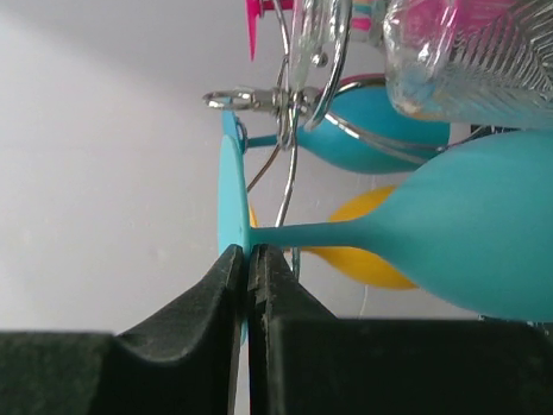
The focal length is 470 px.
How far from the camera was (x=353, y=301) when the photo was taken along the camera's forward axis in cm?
62.2

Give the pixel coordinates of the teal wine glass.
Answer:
[523, 226]

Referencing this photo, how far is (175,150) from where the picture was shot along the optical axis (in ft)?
1.970

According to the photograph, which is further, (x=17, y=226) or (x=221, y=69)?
(x=221, y=69)

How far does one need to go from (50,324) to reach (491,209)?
21.58 inches

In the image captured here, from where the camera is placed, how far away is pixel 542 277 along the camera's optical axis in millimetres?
158

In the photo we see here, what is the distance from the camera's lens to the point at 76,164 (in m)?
0.579

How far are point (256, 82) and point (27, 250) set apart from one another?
0.357 metres

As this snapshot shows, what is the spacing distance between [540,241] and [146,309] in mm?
506

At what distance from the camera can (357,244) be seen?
17.3cm

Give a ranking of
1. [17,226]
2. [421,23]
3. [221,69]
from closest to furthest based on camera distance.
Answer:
1. [421,23]
2. [17,226]
3. [221,69]

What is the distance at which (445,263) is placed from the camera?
0.165 meters

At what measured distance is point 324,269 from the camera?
618 mm

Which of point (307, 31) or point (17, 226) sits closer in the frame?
point (307, 31)

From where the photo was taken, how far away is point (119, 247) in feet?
1.905

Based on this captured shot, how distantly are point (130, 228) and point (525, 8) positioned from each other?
519 mm

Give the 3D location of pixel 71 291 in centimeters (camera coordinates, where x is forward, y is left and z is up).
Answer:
(56.8, 24.9, -10.3)

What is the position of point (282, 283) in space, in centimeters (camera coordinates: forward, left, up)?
(10.5, -0.1, -1.7)
